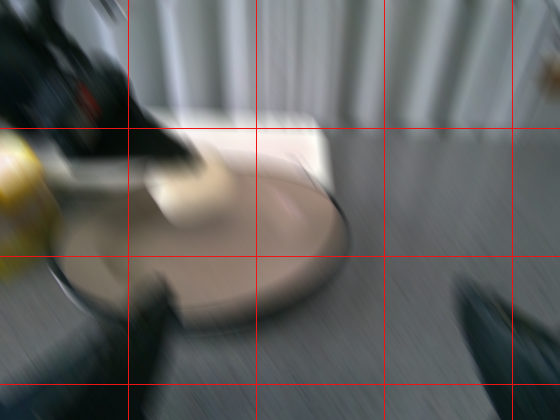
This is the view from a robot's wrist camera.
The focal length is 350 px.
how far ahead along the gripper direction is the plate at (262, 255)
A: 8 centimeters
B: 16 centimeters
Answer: B
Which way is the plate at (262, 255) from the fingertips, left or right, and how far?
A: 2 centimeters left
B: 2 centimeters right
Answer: A
